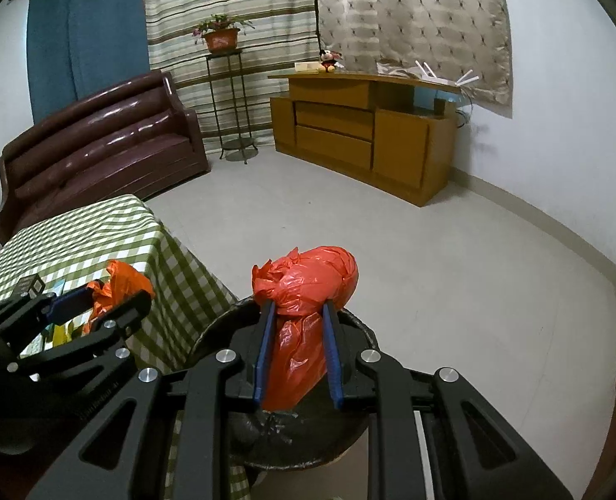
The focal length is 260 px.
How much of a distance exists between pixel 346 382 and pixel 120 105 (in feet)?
7.801

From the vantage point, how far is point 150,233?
24.9 cm

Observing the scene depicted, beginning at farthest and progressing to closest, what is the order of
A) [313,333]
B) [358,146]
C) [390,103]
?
[358,146] → [390,103] → [313,333]

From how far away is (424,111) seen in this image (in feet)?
3.722

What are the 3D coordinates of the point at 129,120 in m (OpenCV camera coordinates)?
(-1.446, -1.049, 1.523)

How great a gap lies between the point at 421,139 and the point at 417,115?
0.122 metres

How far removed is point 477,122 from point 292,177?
1.226 m

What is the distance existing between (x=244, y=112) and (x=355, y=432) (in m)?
2.168

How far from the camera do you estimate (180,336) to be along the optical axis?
28.7 centimetres

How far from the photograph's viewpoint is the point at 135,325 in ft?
0.358

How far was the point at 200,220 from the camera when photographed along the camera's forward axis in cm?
130.2

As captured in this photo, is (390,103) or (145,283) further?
(390,103)

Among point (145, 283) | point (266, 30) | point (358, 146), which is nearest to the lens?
point (145, 283)

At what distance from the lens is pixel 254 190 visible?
1.502 metres

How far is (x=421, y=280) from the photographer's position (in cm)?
91.1

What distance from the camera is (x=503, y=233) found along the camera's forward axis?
42.33 inches

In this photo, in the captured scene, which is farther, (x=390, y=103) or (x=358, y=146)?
(x=358, y=146)

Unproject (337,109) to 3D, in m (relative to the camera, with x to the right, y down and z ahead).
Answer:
(0.175, -0.794, 1.301)

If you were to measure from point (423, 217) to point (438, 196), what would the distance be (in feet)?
0.900

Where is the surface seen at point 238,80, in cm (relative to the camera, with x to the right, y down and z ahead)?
(-54.1, -133.0, 165.5)

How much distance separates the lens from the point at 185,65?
5.209ft

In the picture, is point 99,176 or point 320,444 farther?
point 99,176

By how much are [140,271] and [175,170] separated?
5.534 ft
